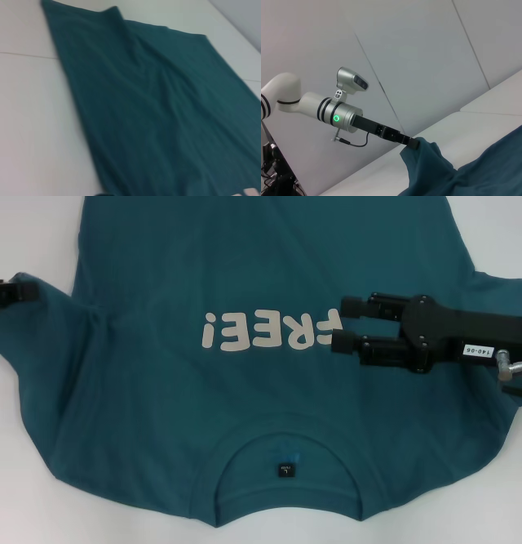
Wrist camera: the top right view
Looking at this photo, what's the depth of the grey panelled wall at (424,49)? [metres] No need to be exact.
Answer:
About 0.94 metres.
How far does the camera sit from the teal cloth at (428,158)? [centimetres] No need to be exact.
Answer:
The depth is 50 centimetres.
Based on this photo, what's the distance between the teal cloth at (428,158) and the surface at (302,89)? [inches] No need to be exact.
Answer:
I get 21 inches.
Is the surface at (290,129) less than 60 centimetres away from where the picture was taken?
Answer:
nope
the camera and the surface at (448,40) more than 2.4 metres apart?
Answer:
nope
